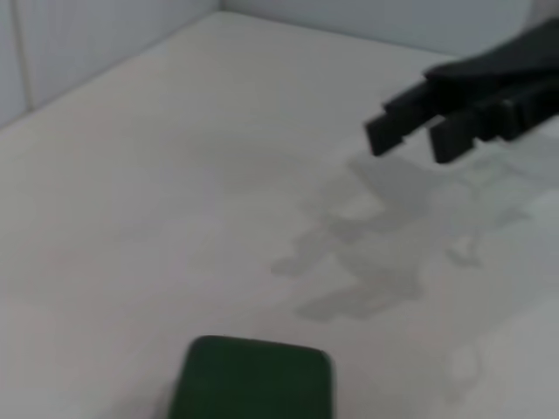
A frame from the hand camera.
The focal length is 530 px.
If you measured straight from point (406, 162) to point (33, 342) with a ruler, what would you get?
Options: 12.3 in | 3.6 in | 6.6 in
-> 12.3 in
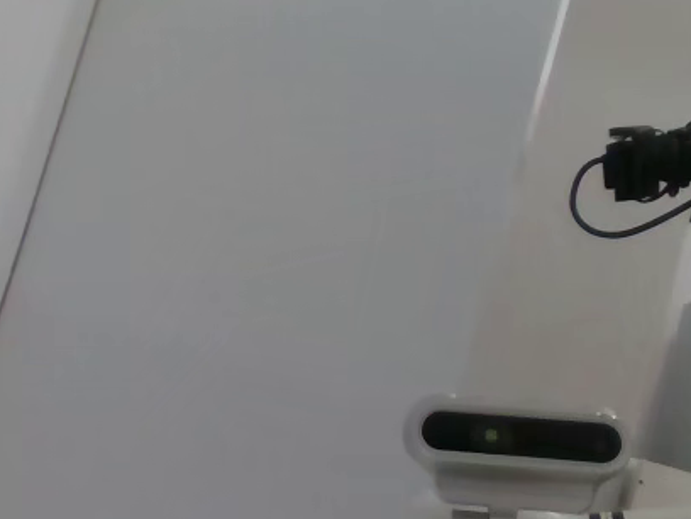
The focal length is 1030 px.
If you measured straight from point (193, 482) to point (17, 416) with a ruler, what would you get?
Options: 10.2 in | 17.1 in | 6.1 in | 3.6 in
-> 6.1 in
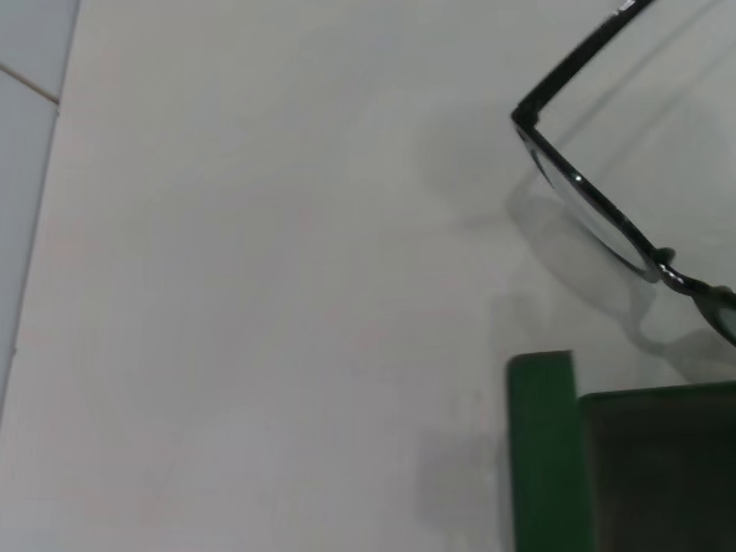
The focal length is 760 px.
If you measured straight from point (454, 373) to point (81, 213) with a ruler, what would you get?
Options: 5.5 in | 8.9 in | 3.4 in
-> 8.9 in
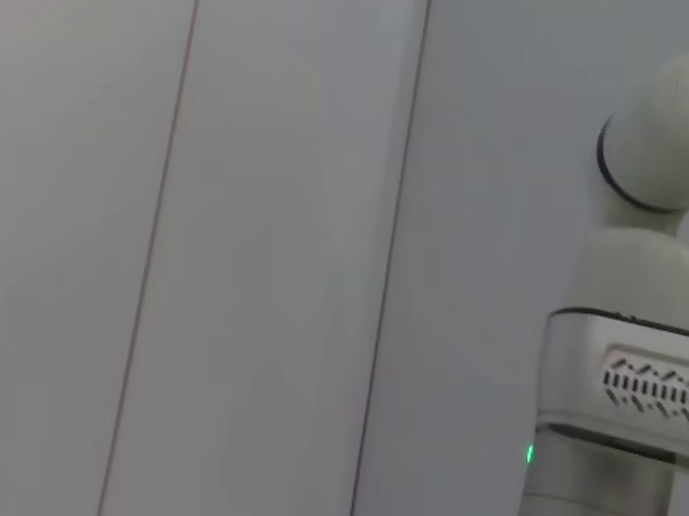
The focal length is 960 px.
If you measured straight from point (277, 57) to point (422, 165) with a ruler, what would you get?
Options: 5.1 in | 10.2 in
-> 10.2 in
